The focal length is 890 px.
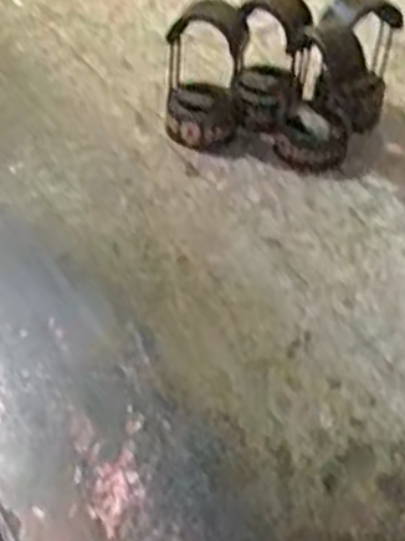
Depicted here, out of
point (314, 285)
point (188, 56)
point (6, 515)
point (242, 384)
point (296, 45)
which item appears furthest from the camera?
point (188, 56)

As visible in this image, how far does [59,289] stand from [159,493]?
19.4 cm

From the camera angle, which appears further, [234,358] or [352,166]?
[352,166]

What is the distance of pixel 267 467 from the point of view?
583 mm

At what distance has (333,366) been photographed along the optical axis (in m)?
0.644

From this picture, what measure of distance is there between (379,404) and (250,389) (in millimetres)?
89

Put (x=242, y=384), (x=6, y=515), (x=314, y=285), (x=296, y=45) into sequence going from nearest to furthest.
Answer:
1. (x=6, y=515)
2. (x=242, y=384)
3. (x=314, y=285)
4. (x=296, y=45)

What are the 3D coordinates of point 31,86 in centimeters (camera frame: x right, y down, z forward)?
(-17.2, -18.4, 89.1)

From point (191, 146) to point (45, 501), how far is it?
1.257 ft

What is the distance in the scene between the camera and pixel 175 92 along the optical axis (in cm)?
81.3

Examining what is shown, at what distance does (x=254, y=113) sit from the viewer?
82.2cm

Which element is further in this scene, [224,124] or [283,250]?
[224,124]

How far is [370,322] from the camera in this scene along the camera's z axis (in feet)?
2.215

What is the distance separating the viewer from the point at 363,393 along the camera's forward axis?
2.046ft

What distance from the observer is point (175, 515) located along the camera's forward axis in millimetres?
552

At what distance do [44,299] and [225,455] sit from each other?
0.191 metres

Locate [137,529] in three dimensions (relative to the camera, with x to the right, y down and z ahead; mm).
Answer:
(-41, 162, 546)

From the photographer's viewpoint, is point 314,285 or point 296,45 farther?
point 296,45

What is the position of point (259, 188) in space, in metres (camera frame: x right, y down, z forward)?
(0.049, -0.071, 0.784)

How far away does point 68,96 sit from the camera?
876 mm

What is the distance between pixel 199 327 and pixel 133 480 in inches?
5.63

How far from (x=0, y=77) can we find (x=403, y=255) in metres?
0.448

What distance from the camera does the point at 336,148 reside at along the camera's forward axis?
31.96 inches
